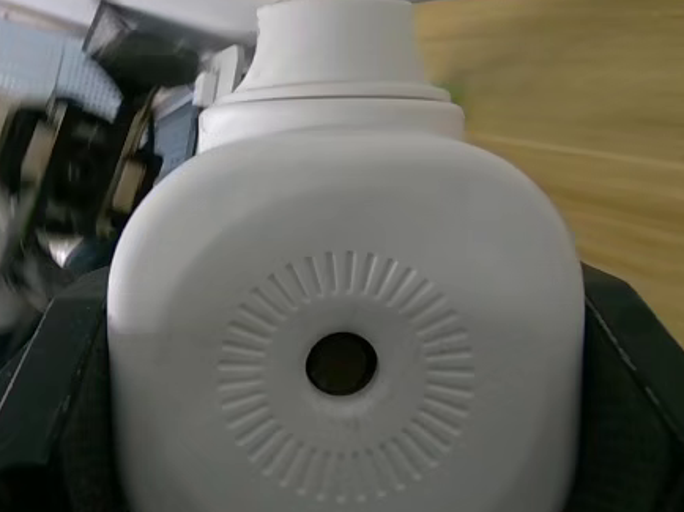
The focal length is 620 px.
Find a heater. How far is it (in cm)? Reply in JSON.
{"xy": [342, 350], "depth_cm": 7.4}
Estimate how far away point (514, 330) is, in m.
0.070
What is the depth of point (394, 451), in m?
0.071
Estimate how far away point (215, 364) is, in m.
0.070
